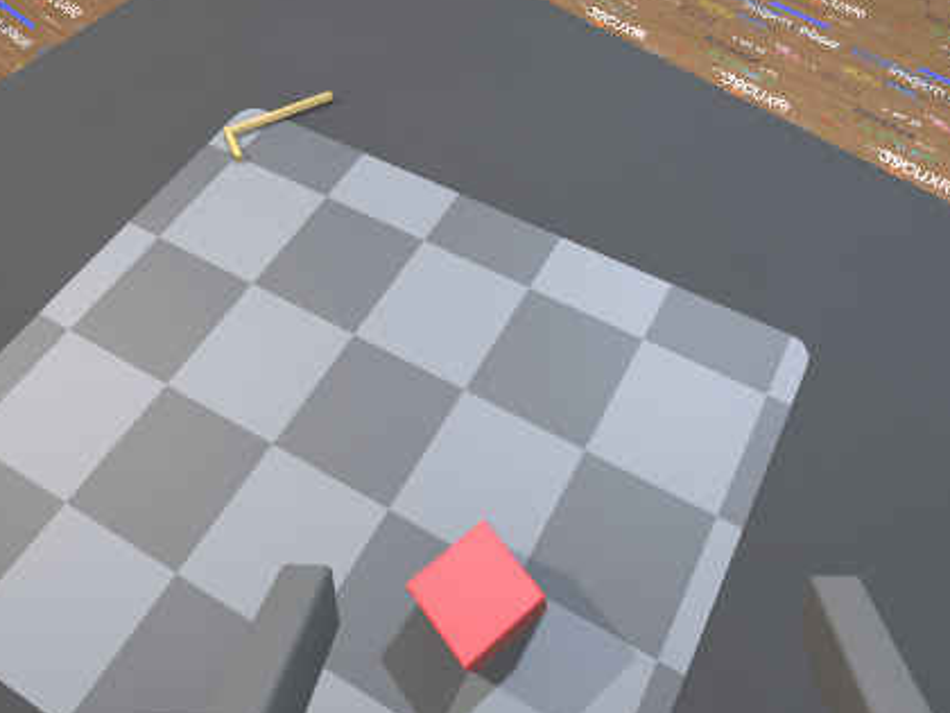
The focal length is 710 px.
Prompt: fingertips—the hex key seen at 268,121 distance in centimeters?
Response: 31.2

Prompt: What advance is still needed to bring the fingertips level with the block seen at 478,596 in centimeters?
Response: 6.9

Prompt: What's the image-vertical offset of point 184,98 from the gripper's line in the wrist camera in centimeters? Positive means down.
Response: -6.6

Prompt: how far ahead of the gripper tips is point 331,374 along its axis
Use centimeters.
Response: 15.9

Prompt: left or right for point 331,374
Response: left

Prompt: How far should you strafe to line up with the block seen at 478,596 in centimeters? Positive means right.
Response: -2.8

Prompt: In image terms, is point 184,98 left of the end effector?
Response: yes

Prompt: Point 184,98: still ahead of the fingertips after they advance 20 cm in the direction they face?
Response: yes

